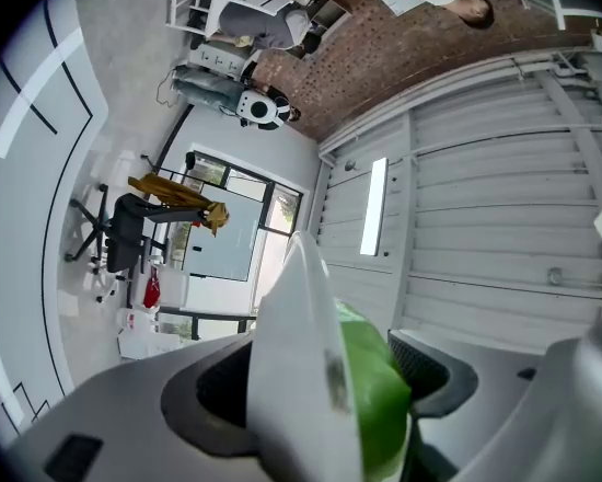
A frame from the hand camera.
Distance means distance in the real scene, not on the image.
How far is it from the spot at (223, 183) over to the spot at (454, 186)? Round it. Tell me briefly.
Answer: Around 11 ft, point to point.
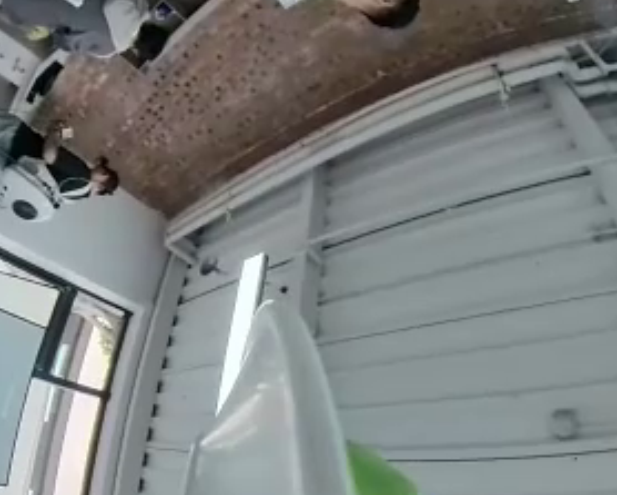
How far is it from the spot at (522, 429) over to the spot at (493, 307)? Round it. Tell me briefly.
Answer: Around 2 ft, point to point.
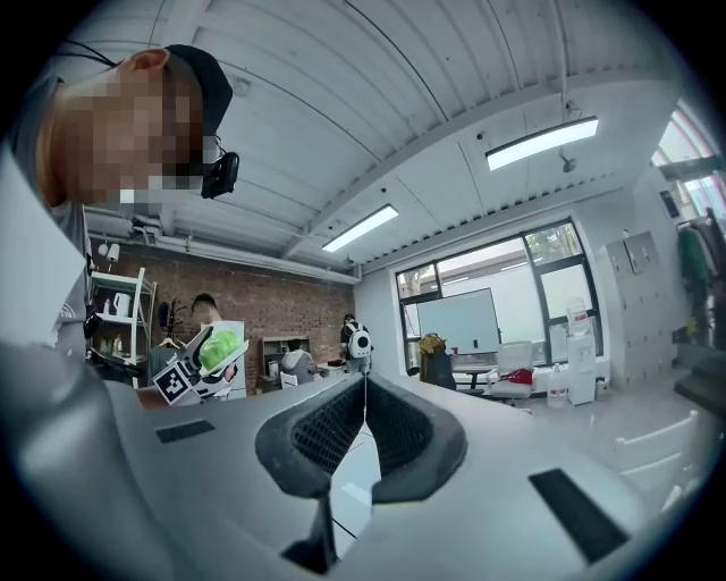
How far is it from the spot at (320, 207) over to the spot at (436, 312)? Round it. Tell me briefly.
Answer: Around 7 ft, point to point.
